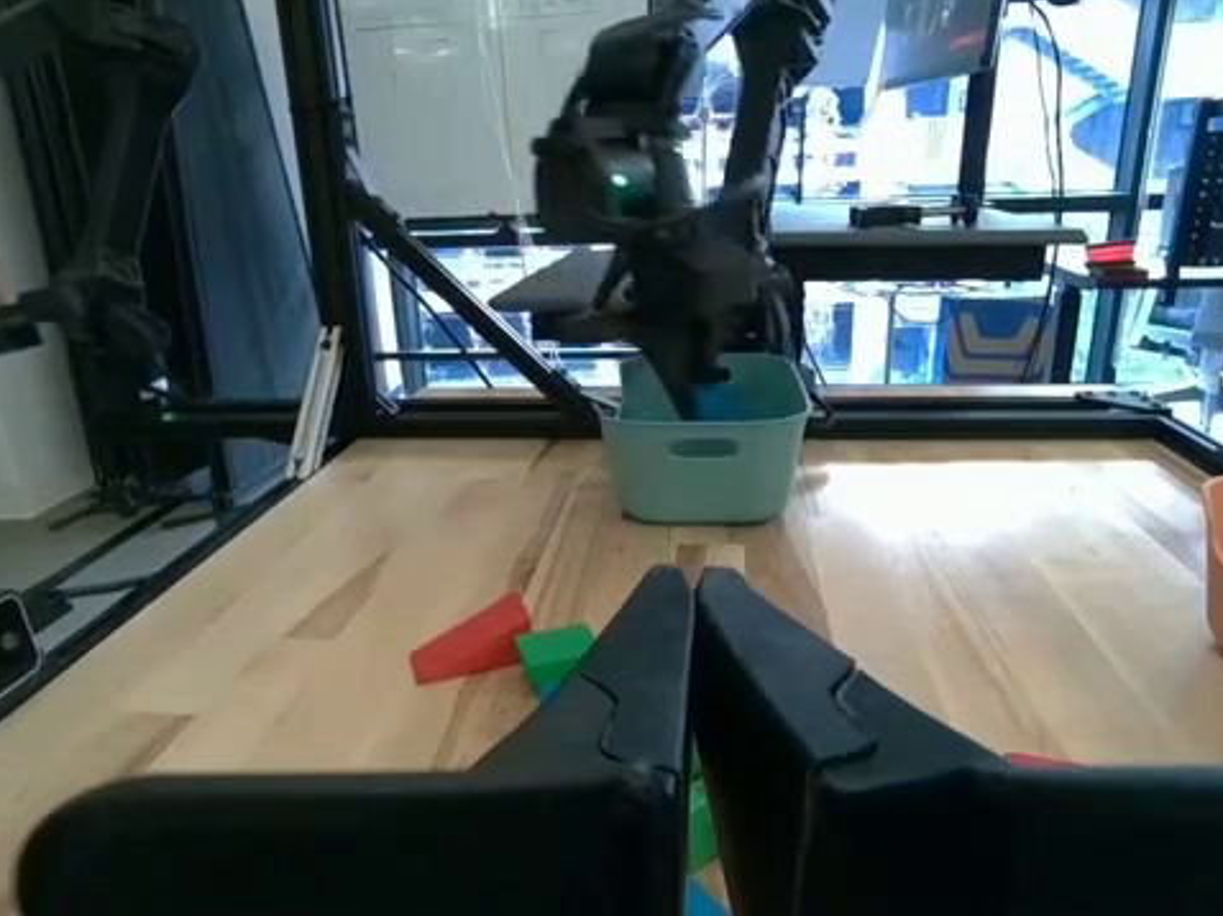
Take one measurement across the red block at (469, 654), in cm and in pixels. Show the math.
Actual span: about 6.0 cm
Edge pixels: (426, 681), (528, 618)
Span in pixels = sqrt((528 - 426)^2 + (681 - 618)^2) = 120 px
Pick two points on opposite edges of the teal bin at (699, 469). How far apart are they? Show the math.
Actual span: about 13.4 cm
Edge pixels: (605, 438), (802, 438)
Span in pixels = 802 - 605 = 197 px
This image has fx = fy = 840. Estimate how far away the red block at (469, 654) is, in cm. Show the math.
Distance from the camera = focal length * actual span / span in pixels = 840 * 6.0 / 120 = 42.0 cm
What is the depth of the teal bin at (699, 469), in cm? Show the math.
Distance from the camera = focal length * actual span / span in pixels = 840 * 13.4 / 197 = 57.1 cm
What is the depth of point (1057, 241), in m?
1.041
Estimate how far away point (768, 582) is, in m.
0.510
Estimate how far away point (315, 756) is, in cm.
37.0
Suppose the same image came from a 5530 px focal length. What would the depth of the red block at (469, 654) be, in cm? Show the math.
Distance from the camera = focal length * actual span / span in pixels = 5530 * 6.0 / 120 = 276.5 cm
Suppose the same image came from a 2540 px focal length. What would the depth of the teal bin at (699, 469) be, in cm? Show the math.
Distance from the camera = focal length * actual span / span in pixels = 2540 * 13.4 / 197 = 172.8 cm
